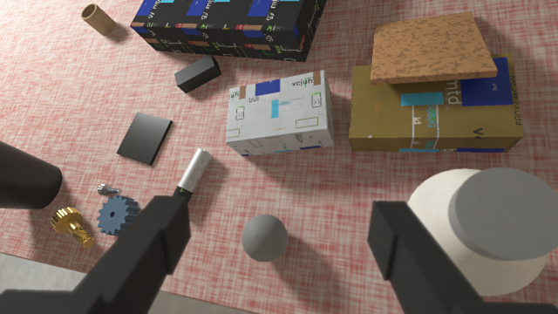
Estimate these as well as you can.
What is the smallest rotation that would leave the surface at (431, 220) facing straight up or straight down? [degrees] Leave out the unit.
62
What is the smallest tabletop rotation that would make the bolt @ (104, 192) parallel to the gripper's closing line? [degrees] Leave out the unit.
8
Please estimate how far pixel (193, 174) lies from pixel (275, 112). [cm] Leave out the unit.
10.8
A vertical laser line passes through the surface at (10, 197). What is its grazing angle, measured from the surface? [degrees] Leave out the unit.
8
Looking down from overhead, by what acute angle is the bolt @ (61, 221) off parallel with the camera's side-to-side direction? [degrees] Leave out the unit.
32
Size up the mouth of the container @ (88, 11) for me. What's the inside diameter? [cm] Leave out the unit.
2.6
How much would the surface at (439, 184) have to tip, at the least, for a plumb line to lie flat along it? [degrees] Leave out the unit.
28
